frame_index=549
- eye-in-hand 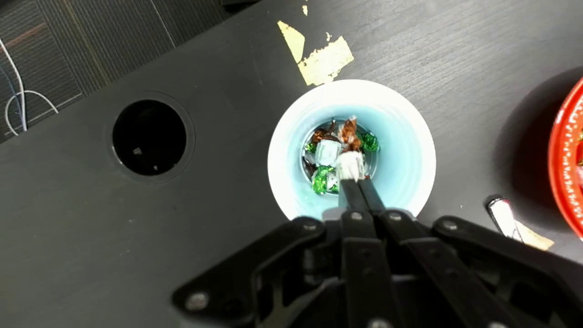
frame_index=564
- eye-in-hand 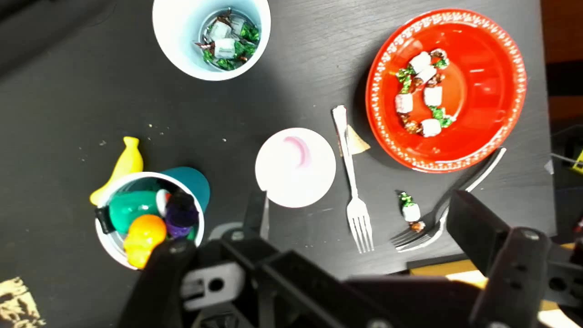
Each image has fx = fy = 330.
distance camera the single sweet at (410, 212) 44.1 cm
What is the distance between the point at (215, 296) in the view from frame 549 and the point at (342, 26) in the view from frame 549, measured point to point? 27.8 cm
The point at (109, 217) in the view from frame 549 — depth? 32.9 cm
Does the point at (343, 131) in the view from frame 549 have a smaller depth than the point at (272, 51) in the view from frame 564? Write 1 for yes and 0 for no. 1
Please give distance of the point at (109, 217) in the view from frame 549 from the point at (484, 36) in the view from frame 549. 39.0 cm
